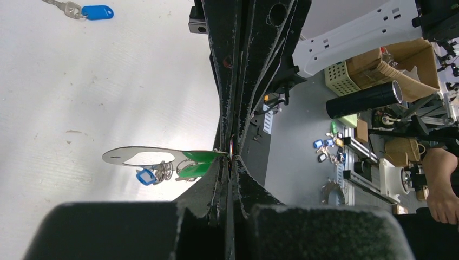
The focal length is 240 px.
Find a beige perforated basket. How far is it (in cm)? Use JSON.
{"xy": [340, 83], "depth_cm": 80.7}
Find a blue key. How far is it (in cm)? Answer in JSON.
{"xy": [93, 12], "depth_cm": 37.4}
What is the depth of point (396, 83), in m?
0.686
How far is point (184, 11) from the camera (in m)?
0.498
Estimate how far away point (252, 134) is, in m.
0.557
